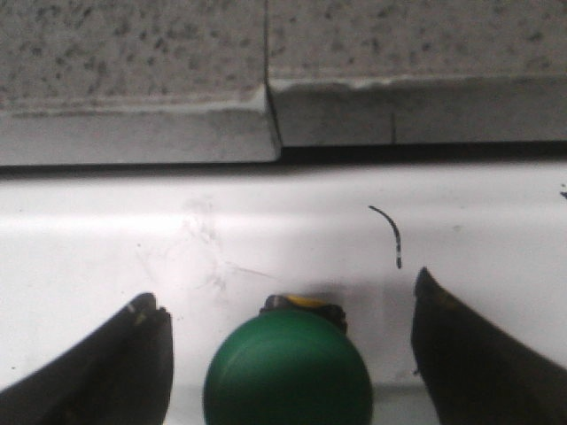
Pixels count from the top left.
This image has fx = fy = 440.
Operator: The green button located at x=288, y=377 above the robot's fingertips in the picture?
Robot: no
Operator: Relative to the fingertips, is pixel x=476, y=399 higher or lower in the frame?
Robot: lower
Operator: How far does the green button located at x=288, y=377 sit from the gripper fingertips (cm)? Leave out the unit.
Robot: 1.9
